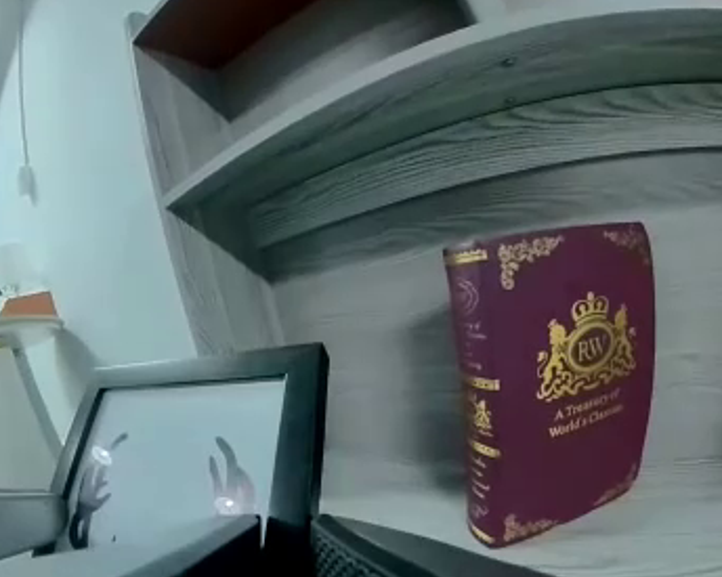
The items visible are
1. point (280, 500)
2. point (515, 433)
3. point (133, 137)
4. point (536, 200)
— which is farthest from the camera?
point (133, 137)

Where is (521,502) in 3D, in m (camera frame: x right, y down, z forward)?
(0.125, 0.145, 0.192)

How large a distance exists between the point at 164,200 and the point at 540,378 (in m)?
0.348

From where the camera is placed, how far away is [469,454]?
0.217m

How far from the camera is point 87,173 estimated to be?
0.591 m

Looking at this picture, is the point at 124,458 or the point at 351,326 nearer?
the point at 124,458

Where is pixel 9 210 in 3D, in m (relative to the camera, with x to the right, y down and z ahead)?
(-1.606, -0.499, 0.981)

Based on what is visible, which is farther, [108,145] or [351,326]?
[108,145]

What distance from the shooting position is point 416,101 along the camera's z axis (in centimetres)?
22.6

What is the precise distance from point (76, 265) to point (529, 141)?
99.8 centimetres

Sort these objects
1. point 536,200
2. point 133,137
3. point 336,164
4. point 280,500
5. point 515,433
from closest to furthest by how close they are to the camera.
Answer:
point 280,500
point 515,433
point 536,200
point 336,164
point 133,137

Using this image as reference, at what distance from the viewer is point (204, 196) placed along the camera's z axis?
29.2 centimetres

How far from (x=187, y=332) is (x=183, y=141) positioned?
0.216 m

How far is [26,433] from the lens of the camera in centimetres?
37.8

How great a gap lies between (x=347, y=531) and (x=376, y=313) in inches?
10.87

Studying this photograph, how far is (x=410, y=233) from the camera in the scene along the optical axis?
32.7cm

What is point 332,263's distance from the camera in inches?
14.43

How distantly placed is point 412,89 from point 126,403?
0.838 feet

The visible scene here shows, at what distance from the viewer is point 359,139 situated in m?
0.273

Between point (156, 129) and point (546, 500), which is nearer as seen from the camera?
point (546, 500)

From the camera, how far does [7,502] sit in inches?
2.58

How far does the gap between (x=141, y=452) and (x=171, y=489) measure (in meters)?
0.026

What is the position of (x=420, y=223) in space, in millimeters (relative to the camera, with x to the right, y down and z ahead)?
(58, -64, 322)
